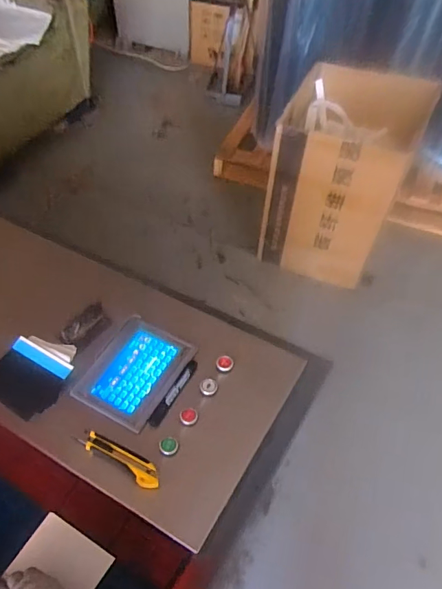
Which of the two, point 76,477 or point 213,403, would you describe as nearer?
point 76,477

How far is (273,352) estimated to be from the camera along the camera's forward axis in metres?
0.82

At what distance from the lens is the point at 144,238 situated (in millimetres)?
2099

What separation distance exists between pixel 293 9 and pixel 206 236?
894 mm

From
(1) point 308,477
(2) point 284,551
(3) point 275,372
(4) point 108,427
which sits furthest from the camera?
(1) point 308,477

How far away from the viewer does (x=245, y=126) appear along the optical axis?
248.7cm

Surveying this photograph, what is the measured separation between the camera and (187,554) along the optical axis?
1.887 feet

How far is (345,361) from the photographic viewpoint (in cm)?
184.3

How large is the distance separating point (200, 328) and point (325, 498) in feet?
2.73

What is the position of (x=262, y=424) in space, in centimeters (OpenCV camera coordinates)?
(6.8, 21.6, 71.3)

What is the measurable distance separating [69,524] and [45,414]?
0.18 meters

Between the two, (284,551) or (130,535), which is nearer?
(130,535)

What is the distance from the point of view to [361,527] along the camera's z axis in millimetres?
1299

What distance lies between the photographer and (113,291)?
86.2cm

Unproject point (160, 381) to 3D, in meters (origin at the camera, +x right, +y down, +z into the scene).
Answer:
(-0.106, 0.153, 0.750)

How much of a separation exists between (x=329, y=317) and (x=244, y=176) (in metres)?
0.90

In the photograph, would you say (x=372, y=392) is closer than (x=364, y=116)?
Yes

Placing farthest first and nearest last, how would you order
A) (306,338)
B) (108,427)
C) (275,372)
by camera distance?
(306,338) → (275,372) → (108,427)

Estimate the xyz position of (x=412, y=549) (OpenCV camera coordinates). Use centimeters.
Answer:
(57.1, 76.1, 126.6)

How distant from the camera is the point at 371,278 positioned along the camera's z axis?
197.7 cm

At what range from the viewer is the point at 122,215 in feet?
7.30

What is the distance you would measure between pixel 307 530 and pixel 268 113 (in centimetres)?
180.5

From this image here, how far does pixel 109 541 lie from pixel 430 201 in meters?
1.99
